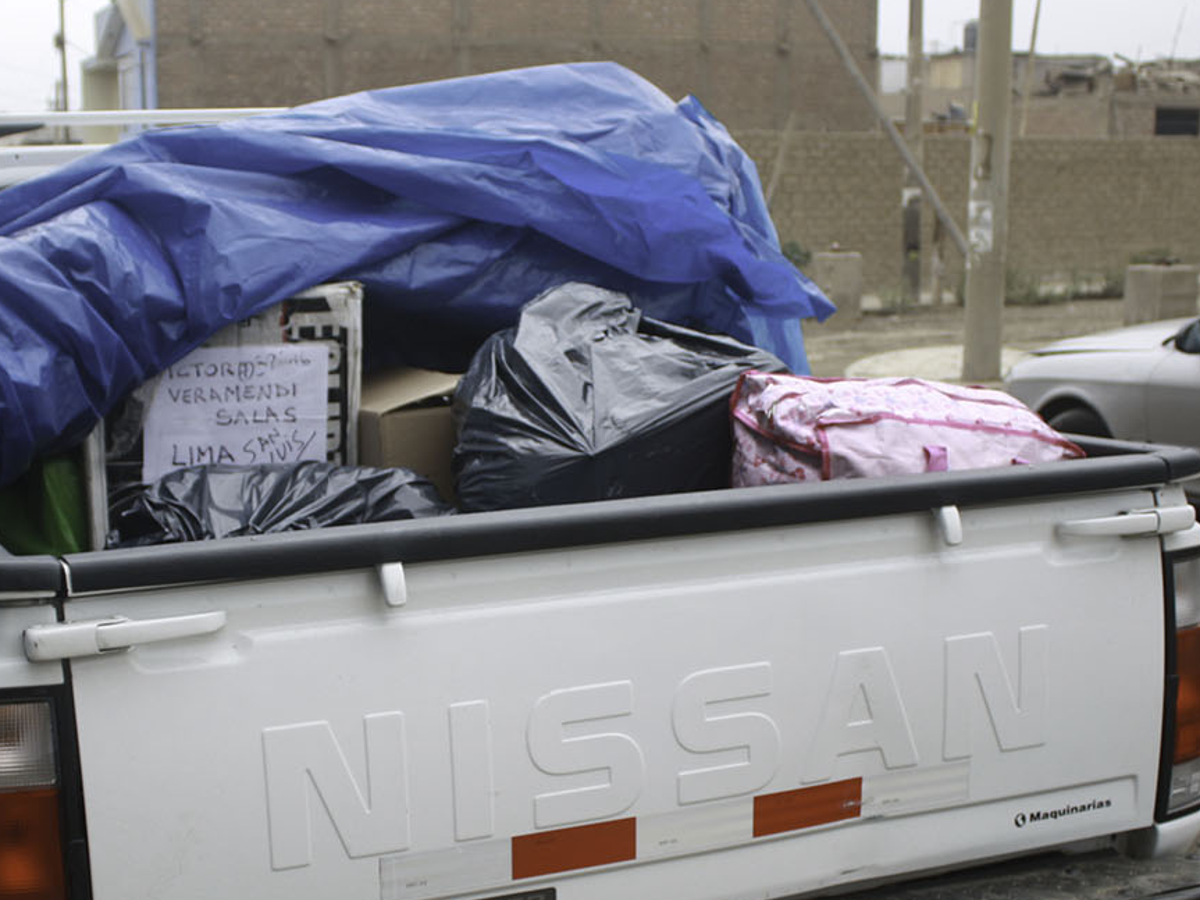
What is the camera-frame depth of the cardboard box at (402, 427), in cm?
318.9
